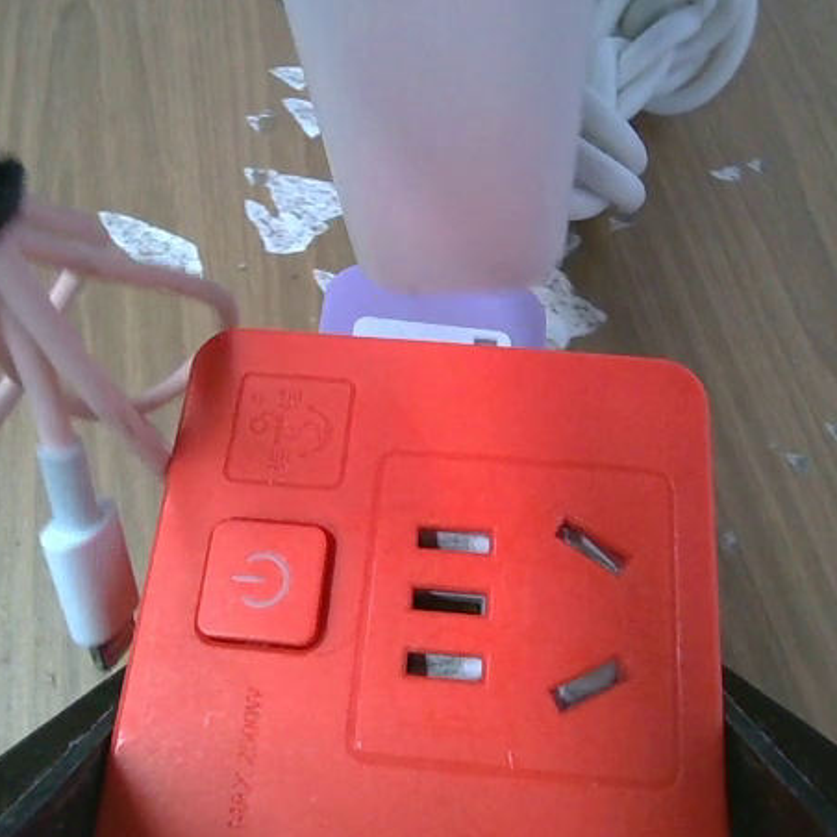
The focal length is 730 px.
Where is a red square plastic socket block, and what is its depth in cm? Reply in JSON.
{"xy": [426, 663], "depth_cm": 7.2}
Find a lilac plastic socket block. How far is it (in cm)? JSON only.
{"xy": [504, 317], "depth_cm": 10.9}
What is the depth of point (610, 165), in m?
0.182
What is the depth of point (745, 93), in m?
0.228
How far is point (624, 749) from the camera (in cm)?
6.8
